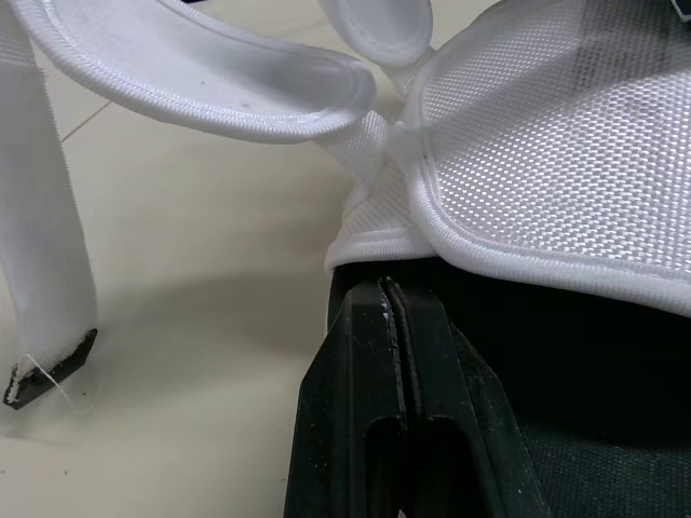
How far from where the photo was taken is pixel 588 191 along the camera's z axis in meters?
0.073

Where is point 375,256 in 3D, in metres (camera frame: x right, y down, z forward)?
(0.006, -0.001, 0.093)

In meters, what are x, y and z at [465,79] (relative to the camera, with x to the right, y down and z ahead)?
(0.029, -0.043, 0.101)

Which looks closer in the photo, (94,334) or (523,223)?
(523,223)

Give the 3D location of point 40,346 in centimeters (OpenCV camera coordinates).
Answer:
(-8.5, 2.4, 11.7)

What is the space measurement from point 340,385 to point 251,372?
0.197 ft

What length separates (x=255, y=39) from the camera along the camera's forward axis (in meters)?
0.109

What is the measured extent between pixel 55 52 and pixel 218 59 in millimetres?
35

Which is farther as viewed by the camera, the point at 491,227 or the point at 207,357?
the point at 207,357

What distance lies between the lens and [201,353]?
124 millimetres

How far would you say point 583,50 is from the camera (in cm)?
8.5

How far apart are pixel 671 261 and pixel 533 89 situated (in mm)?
43

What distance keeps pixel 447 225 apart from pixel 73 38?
81 mm

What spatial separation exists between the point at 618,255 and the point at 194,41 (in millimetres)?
103

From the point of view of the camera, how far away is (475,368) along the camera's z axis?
0.216 ft

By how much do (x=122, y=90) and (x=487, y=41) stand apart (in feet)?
0.275

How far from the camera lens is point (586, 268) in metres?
0.067

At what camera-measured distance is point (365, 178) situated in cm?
10.7

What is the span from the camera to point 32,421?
114 millimetres

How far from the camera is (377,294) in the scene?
7.8cm
